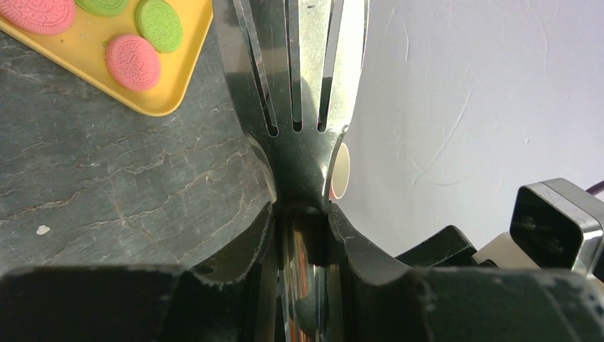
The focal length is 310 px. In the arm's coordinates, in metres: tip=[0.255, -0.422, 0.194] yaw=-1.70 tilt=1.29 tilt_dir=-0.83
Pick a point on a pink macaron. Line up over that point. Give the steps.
Pink macaron: pixel (132, 57)
Going straight down, the gripper lands at: (76, 191)
Error right in the picture: about 0.038 m
Error up in the picture: about 0.106 m
Picture right, in the arm's axes = (cos(yaw), sin(yaw)) = (cos(-1.70), sin(-1.70)) = (-0.129, -0.992)
Picture up, in the arm's axes = (-sin(yaw), cos(yaw)) = (0.992, -0.129)
Move = error right * picture right + error up * picture up = 0.038 * (-0.129, -0.992) + 0.106 * (0.992, -0.129) = (0.100, -0.051) m
Goal = tip + move = (0.255, -0.422) + (0.100, -0.051) = (0.355, -0.473) m
Distance to move = sqrt(0.100^2 + (-0.051)^2) = 0.112 m
Lined up before the move (within 0.02 m)? 0.112 >= 0.02, so no
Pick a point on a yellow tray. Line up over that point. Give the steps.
Yellow tray: pixel (74, 48)
Going straight down, the gripper lands at: (76, 191)
Error right in the picture: about -0.001 m
Error up in the picture: about 0.103 m
Picture right, in the arm's axes = (cos(yaw), sin(yaw)) = (cos(-1.70), sin(-1.70)) = (-0.129, -0.992)
Picture up, in the arm's axes = (-sin(yaw), cos(yaw)) = (0.992, -0.129)
Move = error right * picture right + error up * picture up = -0.001 * (-0.129, -0.992) + 0.103 * (0.992, -0.129) = (0.102, -0.012) m
Goal = tip + move = (0.255, -0.422) + (0.102, -0.012) = (0.357, -0.434) m
Distance to move = sqrt(0.102^2 + (-0.012)^2) = 0.103 m
Lined up before the move (within 0.02 m)? 0.103 >= 0.02, so no
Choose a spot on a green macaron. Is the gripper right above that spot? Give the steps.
Green macaron: pixel (156, 16)
Going straight down, the gripper lands at: (76, 191)
Error right in the picture: about 0.060 m
Error up in the picture: about 0.147 m
Picture right, in the arm's axes = (cos(yaw), sin(yaw)) = (cos(-1.70), sin(-1.70)) = (-0.129, -0.992)
Picture up, in the arm's axes = (-sin(yaw), cos(yaw)) = (0.992, -0.129)
Move = error right * picture right + error up * picture up = 0.060 * (-0.129, -0.992) + 0.147 * (0.992, -0.129) = (0.138, -0.078) m
Goal = tip + move = (0.255, -0.422) + (0.138, -0.078) = (0.393, -0.500) m
Distance to move = sqrt(0.138^2 + (-0.078)^2) = 0.159 m
Lined up (within 0.02 m)? 0.159 >= 0.02, so no
